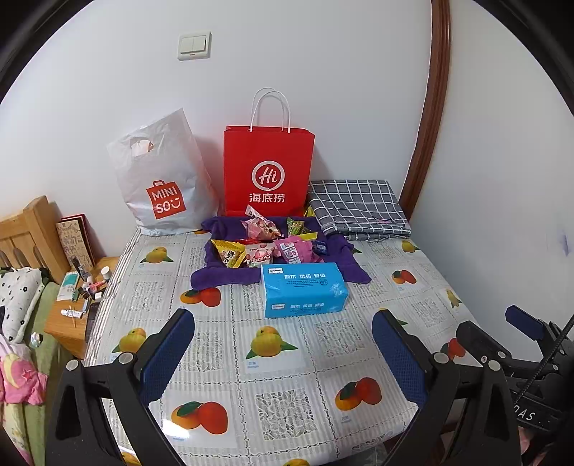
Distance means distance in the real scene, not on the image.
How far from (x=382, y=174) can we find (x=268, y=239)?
0.52m

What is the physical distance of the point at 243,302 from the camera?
42.1 cm

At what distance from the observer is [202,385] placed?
27.5cm

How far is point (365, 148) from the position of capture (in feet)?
2.19

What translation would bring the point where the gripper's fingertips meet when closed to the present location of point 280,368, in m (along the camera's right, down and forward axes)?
(-0.005, 0.157, 0.186)

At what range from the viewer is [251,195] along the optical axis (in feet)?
1.90

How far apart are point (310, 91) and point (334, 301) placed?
0.57 m

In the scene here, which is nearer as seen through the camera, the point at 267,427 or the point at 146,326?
the point at 267,427

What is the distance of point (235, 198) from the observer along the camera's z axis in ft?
1.89

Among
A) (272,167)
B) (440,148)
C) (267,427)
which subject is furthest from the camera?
(440,148)

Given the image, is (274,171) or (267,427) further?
(274,171)

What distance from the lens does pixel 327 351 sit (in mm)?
348

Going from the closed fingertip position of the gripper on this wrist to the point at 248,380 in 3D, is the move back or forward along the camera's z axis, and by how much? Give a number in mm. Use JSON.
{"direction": "forward", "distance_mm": 164}

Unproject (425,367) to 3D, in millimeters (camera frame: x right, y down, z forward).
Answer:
(53, 44, 61)

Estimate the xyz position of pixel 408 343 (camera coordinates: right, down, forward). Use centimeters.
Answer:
(5.3, 4.0, 7.6)

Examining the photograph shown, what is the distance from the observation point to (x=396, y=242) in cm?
64.9

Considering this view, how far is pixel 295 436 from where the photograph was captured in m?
0.23

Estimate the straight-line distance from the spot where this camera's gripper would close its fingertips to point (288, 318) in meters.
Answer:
0.29

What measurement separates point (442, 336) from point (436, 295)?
0.424ft

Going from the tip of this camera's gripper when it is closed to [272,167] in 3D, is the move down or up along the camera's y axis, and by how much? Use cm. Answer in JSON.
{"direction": "up", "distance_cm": 24.1}

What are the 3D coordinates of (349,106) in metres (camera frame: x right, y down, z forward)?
(0.208, -0.444, 0.561)

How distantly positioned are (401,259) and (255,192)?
46.0 cm

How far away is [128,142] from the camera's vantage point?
36.0 centimetres

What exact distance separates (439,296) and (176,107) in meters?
0.87

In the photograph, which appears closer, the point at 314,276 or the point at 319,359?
the point at 319,359

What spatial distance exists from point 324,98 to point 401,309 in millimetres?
612

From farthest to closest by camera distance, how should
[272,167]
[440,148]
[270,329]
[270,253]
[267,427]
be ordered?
[440,148] > [272,167] > [270,253] > [270,329] > [267,427]
